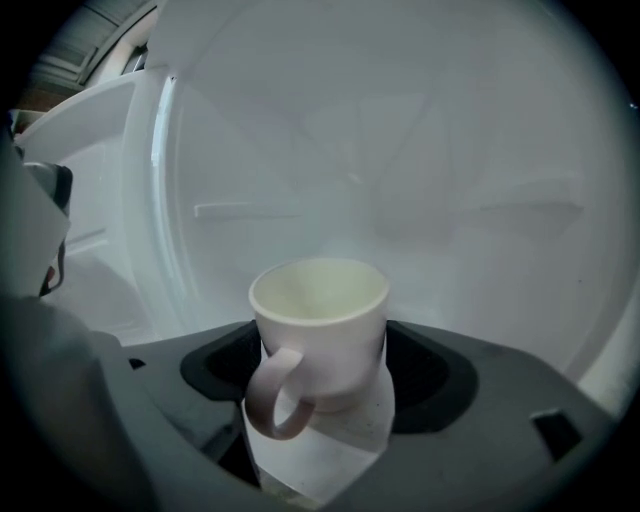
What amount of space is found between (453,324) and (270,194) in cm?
30.8

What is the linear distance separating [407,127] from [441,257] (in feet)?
0.518

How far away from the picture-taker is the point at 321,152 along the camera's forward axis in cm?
17.0

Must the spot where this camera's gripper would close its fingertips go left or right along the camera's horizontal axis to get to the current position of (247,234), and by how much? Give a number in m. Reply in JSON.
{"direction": "left", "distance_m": 0.091}

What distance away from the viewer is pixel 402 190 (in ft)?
0.492

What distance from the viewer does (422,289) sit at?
0.168 m

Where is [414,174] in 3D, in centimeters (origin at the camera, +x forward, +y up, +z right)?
(14.1, 8.5, 10.3)

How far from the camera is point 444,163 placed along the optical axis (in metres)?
0.127

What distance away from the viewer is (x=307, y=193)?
0.595 ft

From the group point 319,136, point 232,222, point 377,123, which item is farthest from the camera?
point 232,222

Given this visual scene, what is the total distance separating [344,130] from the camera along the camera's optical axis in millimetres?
151

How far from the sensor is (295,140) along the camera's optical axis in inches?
6.48

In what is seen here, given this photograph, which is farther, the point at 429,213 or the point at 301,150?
the point at 301,150

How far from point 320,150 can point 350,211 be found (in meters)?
0.087

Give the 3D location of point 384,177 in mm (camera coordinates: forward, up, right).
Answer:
(155, 84, 72)

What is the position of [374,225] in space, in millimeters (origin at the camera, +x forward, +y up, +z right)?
(176, 32, 65)

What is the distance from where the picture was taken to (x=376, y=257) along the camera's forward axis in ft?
0.599

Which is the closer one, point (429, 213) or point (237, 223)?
point (429, 213)

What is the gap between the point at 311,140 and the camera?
0.540ft

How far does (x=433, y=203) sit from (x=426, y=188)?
1.9cm

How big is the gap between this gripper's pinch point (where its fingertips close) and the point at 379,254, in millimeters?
119

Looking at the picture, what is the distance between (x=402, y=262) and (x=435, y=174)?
0.360 feet

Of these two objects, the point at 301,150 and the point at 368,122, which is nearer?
the point at 368,122

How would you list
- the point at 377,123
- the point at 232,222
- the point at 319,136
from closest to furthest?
the point at 377,123, the point at 319,136, the point at 232,222

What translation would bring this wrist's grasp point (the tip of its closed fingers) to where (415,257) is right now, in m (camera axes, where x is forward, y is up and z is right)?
(0.056, 0.046, 0.119)

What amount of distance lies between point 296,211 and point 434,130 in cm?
19.3
